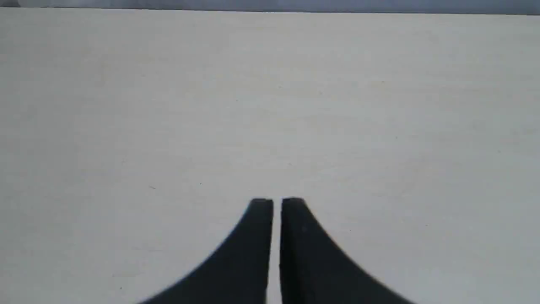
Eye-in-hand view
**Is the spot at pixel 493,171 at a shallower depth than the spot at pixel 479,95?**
yes

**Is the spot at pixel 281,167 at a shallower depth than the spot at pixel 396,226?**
no

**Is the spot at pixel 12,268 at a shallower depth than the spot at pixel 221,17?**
yes

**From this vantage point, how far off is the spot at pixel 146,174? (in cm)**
approximately 45.3cm

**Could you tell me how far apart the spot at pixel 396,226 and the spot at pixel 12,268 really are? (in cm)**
approximately 39.7cm

